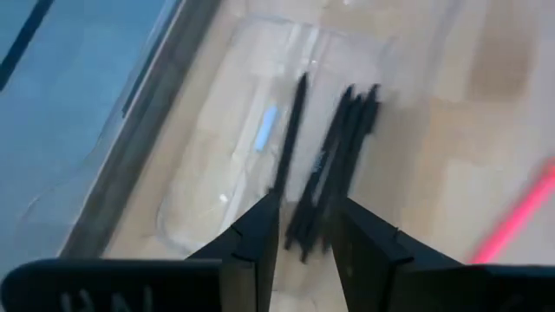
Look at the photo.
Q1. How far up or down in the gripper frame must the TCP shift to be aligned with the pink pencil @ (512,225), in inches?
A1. Move 2.6 inches down.

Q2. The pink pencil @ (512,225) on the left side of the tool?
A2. no

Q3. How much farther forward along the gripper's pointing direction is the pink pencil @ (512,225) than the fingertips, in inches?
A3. About 3.5 inches along the axis.

